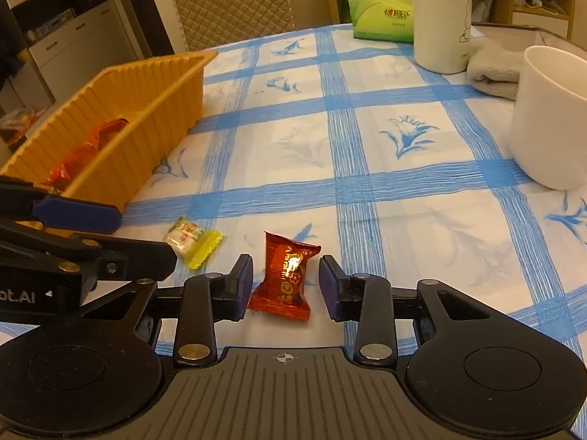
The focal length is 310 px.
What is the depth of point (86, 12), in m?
1.975
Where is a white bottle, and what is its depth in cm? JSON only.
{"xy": [434, 51], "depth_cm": 29.2}
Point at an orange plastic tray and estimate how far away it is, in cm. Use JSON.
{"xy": [152, 81], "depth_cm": 34.3}
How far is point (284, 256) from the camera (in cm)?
16.5
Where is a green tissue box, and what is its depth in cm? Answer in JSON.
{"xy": [381, 3], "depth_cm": 34.6}
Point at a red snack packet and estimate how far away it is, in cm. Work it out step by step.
Location: (279, 295)
Edge pixels: (278, 314), (295, 241)
Size in pixels = sqrt((295 - 278)**2 + (314 - 241)**2) = 75 px
Physical size ~ 4.1 cm
Depth = focal length * physical size / size in pixels = 310 * 4.1 / 75 = 16.9 cm
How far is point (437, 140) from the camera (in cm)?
23.1
